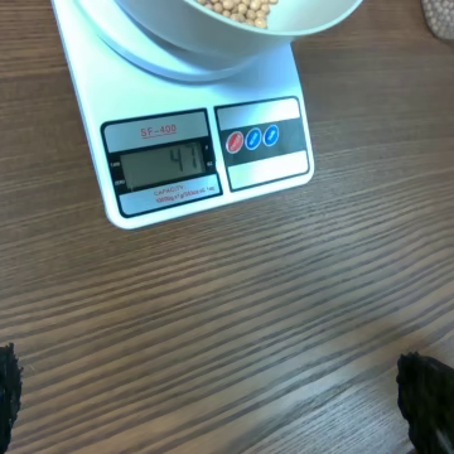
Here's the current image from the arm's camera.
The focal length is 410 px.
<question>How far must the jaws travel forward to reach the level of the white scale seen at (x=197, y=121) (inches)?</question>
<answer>About 7.3 inches.</answer>
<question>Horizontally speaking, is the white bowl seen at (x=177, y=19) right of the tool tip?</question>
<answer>Nope.</answer>
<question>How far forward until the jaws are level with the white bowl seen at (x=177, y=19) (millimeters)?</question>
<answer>About 136 millimeters.</answer>
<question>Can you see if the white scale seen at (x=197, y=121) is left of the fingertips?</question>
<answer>Yep.</answer>
